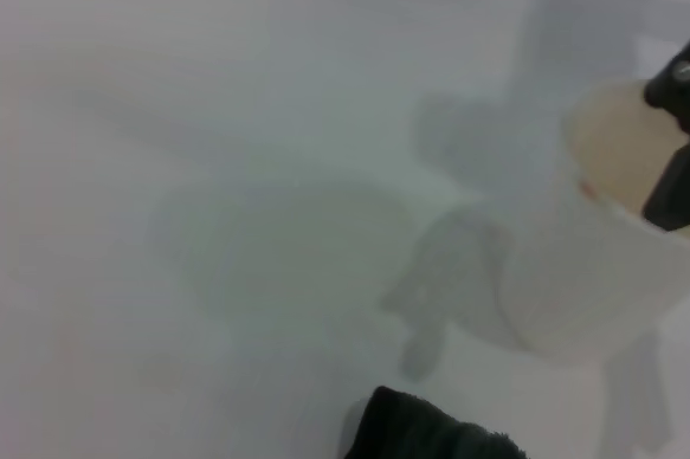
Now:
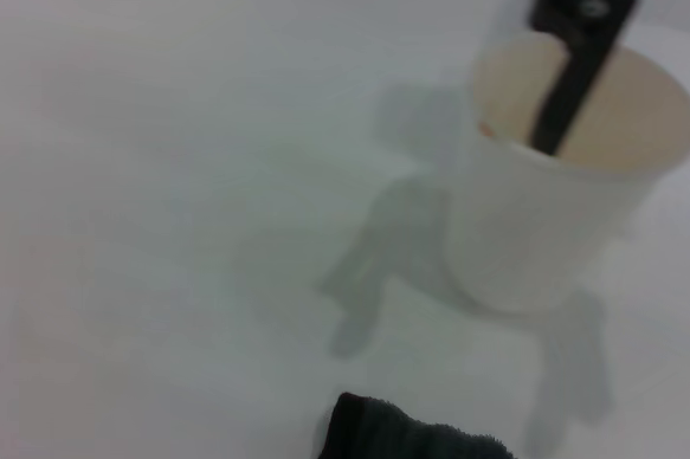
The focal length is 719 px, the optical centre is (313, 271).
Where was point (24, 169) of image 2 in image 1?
[33, 189]
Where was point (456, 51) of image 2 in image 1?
[477, 68]
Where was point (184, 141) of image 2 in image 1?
[204, 160]
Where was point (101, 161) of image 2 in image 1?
[117, 182]
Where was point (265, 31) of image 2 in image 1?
[281, 37]
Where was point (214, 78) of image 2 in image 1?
[231, 89]
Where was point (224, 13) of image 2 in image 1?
[235, 15]
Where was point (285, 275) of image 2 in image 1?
[323, 315]
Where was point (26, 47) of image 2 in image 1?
[24, 46]
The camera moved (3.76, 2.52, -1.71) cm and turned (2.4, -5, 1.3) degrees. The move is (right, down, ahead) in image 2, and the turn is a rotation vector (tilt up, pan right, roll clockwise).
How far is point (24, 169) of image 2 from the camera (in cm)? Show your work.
In image 1: (33, 189)
Lens distortion: small
Corrected for the turn = (33, 189) rotated by (-2.4, 5, -1.3) degrees = (103, 227)
Shift in x = 103 - 24 = 79 px
Pixels from centre = 103 - 313 = -210 px
Depth = (focal length × move right - pixels from centre × move ahead) / shift = (719 × 3.76 - (-210) × (-1.71)) / 79 = (2703.44 - 359.1) / 79 = 2344.34 / 79 = 29.7 cm
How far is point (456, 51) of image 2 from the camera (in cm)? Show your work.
In image 1: (477, 68)
Lens distortion: small
Corrected for the turn = (477, 68) rotated by (-2.4, 5, -1.3) degrees = (538, 91)
Shift in x = 538 - 456 = 82 px
Pixels from centre = 538 - 313 = 225 px
Depth = (focal length × move right - pixels from centre × move ahead) / shift = (719 × 3.76 - 225 × (-1.71)) / 82 = (2703.44 - (-384.75)) / 82 = 3088.19 / 82 = 37.7 cm
